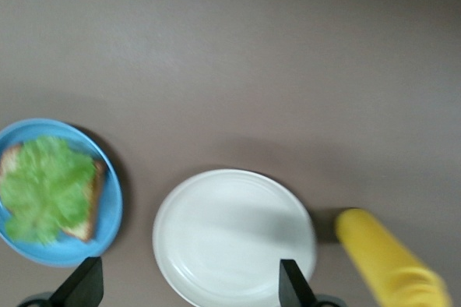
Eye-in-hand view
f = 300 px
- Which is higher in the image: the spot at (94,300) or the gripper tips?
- The gripper tips
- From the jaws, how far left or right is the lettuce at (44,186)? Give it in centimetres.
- Left: 19.9 cm
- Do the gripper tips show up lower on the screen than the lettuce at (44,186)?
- Yes
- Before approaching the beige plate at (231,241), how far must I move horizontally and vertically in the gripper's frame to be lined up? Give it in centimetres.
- Right: 3.6 cm and down: 7.7 cm
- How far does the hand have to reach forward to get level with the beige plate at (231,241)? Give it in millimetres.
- 222 mm
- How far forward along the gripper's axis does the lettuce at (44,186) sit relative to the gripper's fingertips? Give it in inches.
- 8.5 in
